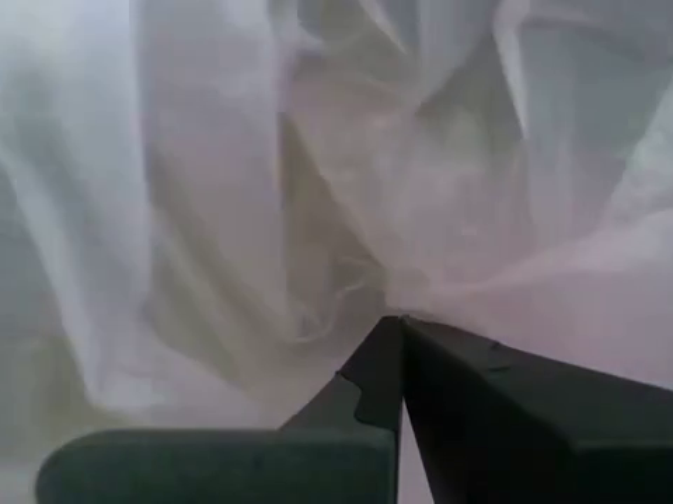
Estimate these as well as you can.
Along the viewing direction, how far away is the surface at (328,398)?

Roughly 2.6 in.

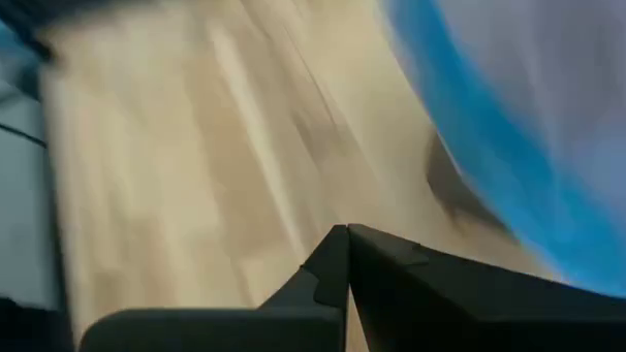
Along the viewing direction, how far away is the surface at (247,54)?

Roughly 13.5 in.

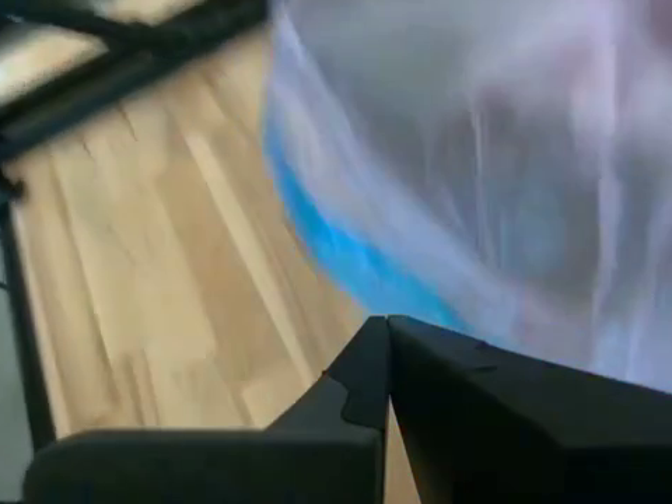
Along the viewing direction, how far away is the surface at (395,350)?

Roughly 3.3 in.

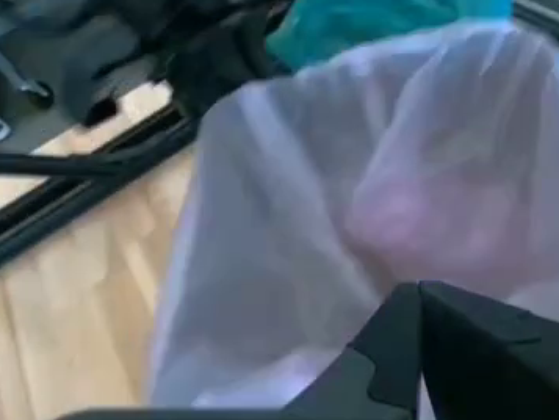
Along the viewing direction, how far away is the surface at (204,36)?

Roughly 12.0 in.

